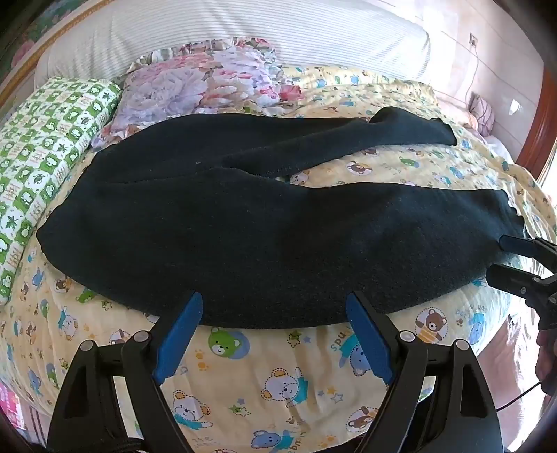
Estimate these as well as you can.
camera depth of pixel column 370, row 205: 7.8in
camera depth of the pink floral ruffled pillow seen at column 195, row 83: 13.8in
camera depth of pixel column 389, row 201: 7.7in
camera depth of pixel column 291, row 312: 5.9in
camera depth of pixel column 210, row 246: 7.1in
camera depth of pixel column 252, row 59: 15.7in
